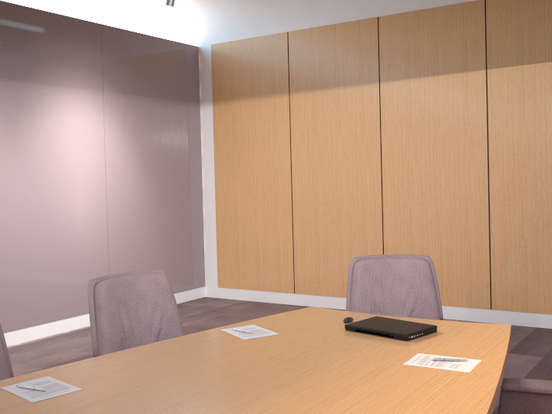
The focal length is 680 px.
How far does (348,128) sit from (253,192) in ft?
4.60

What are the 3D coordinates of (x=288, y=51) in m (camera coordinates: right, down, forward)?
(0.14, -1.72, 7.52)

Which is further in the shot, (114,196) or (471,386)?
(114,196)

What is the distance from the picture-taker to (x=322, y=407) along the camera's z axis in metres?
1.96

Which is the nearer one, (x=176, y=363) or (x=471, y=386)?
(x=471, y=386)

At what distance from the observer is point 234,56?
26.0 ft

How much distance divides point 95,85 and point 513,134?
408cm

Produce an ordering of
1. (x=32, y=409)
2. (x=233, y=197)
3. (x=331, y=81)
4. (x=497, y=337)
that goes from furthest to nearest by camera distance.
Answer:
(x=233, y=197), (x=331, y=81), (x=497, y=337), (x=32, y=409)

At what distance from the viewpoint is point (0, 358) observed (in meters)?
2.77

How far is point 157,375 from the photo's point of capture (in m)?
2.33

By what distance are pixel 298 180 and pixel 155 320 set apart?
4250 millimetres

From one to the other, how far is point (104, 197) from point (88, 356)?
1.91 meters

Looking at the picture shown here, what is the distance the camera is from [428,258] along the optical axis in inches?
154

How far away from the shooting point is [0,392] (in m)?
2.18

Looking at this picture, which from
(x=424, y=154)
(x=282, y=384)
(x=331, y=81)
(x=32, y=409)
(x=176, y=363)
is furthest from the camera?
(x=331, y=81)

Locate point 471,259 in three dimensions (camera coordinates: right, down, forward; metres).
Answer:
(1.86, 0.51, 6.52)

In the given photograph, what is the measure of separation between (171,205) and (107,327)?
183 inches

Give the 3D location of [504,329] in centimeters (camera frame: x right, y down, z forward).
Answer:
(97, 52, 289)

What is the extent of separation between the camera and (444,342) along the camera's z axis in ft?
8.84

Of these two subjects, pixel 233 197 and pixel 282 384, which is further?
pixel 233 197

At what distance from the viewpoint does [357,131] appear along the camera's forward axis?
23.3ft

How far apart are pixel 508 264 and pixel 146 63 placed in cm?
431

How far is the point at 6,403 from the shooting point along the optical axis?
207cm
